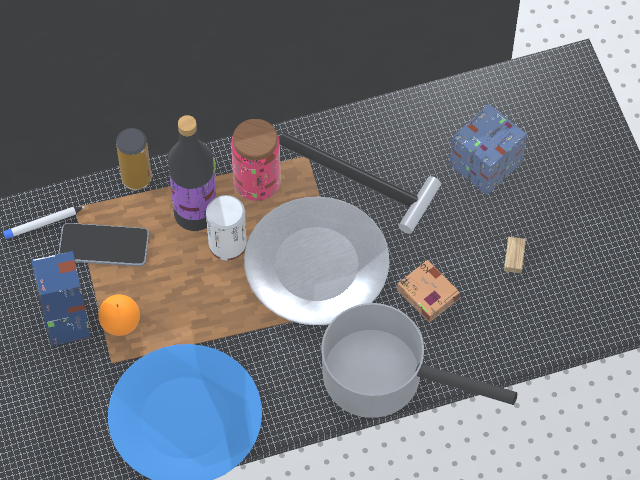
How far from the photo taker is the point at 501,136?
3839 millimetres

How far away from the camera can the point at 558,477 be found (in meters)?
4.599

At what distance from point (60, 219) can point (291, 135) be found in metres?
0.436

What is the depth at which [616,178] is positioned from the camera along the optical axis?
12.840 ft

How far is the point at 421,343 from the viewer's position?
3657mm

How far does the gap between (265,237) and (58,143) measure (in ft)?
2.405

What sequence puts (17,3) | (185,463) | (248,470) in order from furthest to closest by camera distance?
(248,470) > (17,3) > (185,463)

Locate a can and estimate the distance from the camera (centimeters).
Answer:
(133, 159), 379.8 centimeters

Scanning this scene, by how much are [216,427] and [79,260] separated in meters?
0.395

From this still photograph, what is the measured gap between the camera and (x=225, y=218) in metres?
3.731

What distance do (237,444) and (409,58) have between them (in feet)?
3.881

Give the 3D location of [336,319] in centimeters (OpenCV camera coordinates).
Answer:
(2.8, 13.3, 367.8)

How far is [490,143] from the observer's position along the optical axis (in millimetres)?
3832

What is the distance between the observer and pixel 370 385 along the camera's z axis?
12.196ft

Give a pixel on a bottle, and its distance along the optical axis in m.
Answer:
[191, 177], 3.693 m

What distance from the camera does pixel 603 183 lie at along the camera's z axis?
3909 millimetres

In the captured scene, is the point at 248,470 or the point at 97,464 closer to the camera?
the point at 97,464

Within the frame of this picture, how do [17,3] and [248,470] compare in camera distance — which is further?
[248,470]

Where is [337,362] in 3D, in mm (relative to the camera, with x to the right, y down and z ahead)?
(30, 208, 3737)
